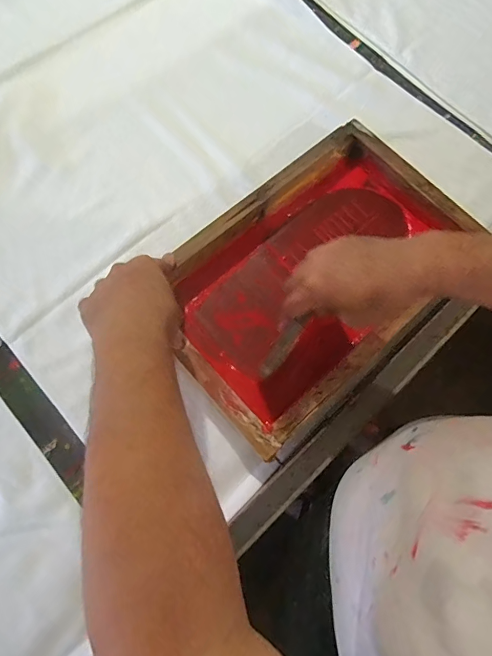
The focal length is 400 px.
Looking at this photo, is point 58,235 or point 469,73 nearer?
point 58,235

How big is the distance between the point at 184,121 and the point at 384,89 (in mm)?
331

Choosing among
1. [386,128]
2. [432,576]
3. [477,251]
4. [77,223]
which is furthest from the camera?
[386,128]

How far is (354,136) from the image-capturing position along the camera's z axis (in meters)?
0.567

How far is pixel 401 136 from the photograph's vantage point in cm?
62.1

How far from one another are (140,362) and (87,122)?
0.479 m

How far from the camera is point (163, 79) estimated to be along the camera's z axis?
0.638 meters

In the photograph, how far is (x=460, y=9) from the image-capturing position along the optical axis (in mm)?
718

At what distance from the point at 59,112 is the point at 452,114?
0.614m

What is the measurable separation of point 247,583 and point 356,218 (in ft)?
1.577

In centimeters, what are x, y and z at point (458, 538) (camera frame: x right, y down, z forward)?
(14.1, 13.9, 26.4)

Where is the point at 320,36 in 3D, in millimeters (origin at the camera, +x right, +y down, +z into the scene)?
(127, -498, 676)

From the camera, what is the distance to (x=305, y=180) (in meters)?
0.555

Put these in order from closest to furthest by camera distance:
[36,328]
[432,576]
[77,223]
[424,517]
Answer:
1. [432,576]
2. [424,517]
3. [36,328]
4. [77,223]

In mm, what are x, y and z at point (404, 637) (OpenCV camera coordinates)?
(94, 184, 237)

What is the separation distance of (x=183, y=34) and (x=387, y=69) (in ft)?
1.130

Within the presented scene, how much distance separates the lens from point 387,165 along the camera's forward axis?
561 mm

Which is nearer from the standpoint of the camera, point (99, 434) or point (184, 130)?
point (99, 434)

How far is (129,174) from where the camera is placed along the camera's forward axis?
1.921ft

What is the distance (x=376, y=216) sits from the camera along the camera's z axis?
572 millimetres

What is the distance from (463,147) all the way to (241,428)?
0.545 meters

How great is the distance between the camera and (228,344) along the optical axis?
1.677 feet

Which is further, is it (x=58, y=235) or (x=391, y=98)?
(x=391, y=98)
